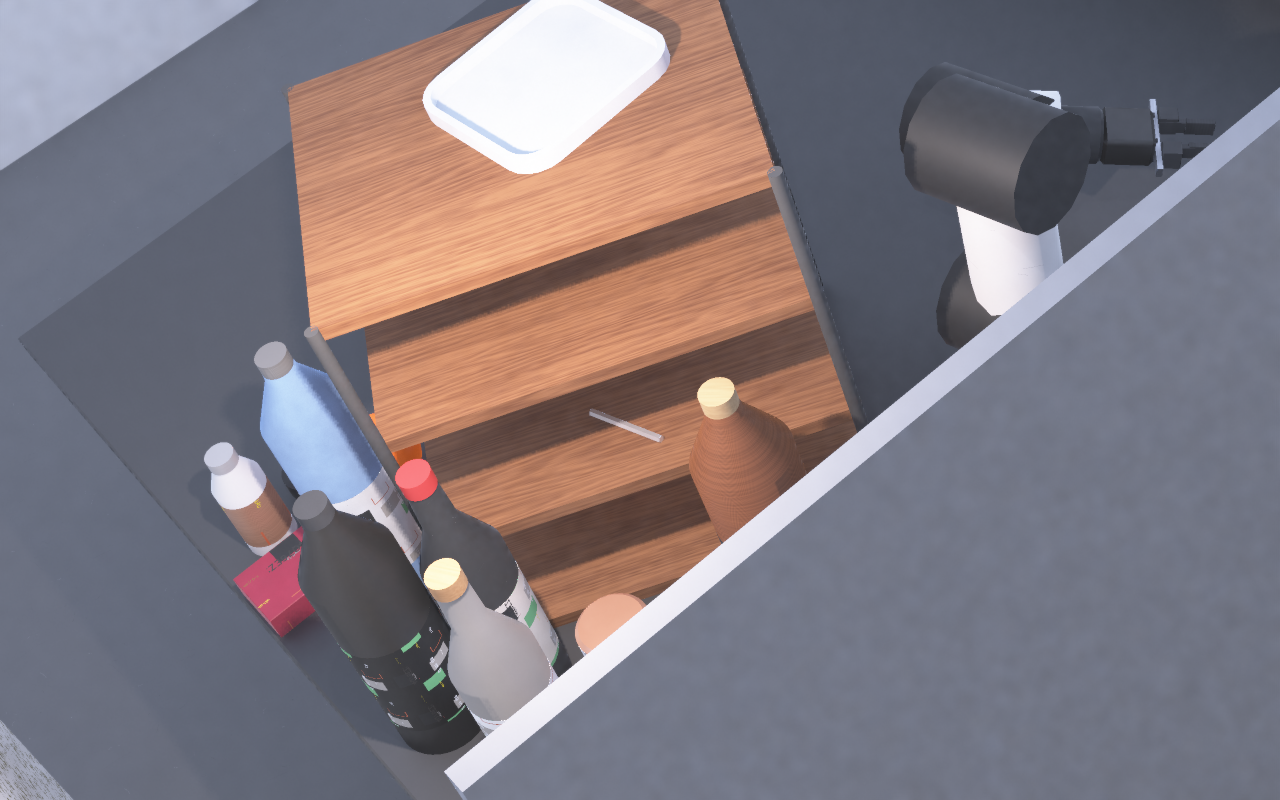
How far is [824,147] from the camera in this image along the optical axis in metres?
2.375

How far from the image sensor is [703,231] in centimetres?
190.7

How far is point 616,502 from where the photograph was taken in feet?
6.959

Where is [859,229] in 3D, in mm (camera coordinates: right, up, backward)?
(222, 172, -2281)

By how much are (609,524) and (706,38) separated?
494 mm

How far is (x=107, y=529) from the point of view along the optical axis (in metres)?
3.462

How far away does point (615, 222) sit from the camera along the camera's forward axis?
173.3 cm

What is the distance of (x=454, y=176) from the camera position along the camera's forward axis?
1.825 meters

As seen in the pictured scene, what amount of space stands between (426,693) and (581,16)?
593 mm

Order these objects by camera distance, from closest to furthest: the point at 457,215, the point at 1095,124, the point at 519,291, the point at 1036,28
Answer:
the point at 457,215 < the point at 519,291 < the point at 1095,124 < the point at 1036,28

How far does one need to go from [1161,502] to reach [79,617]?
2.161 m

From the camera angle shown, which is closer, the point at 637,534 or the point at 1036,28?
the point at 637,534

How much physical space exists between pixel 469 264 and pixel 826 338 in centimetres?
30.7

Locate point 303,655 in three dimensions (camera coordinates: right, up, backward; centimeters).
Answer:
(-31.7, -24.1, -213.0)

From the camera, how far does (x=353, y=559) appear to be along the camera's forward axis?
1.831m

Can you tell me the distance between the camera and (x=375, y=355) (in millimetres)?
1926

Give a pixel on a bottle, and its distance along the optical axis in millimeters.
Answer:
(382, 622), 1867 millimeters

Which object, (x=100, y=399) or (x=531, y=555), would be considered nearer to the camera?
(x=531, y=555)
